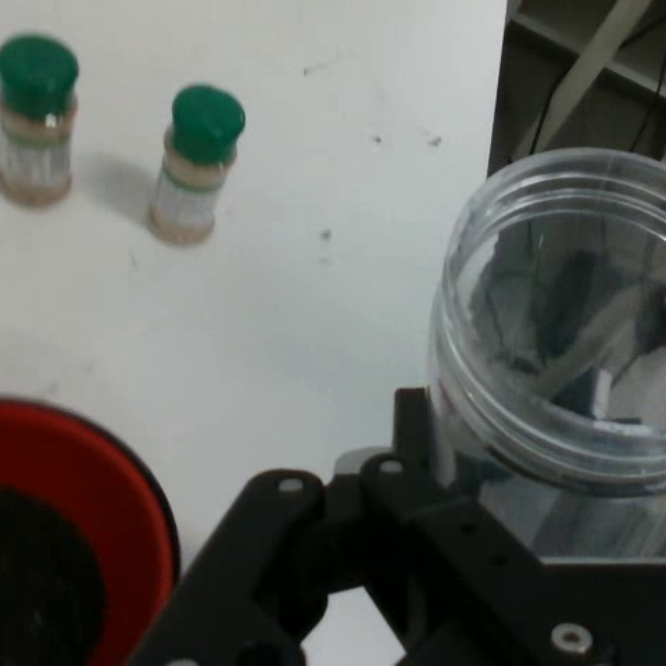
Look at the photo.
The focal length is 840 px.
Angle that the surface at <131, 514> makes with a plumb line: 24°
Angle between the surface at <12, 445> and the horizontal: 66°
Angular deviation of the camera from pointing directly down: 32°
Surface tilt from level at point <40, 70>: 4°
